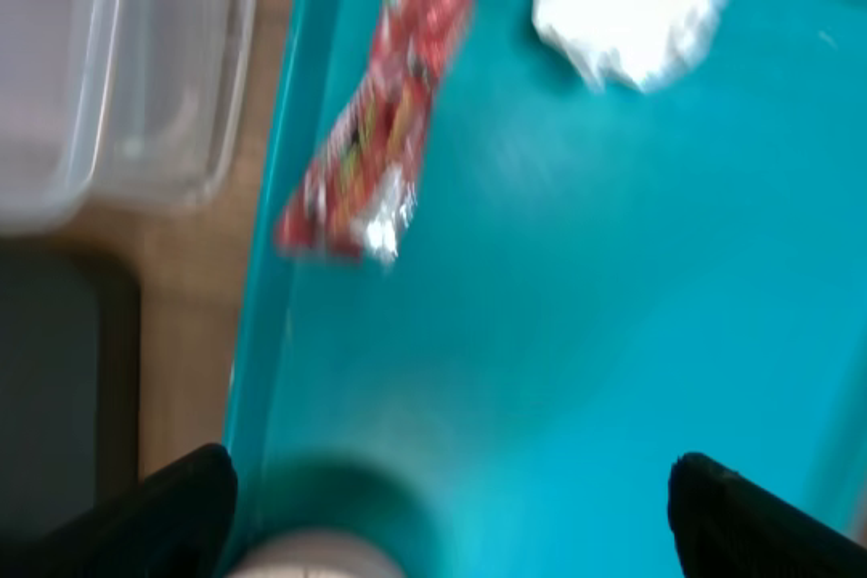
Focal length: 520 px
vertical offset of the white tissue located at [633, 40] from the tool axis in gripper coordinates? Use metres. Up: 0.071 metres
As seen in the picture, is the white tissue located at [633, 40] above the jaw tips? Yes
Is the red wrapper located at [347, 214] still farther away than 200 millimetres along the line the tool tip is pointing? No
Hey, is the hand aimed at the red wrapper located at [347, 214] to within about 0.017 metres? No
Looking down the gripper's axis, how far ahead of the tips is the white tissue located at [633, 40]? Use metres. About 0.147 metres
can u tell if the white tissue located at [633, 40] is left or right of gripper Right
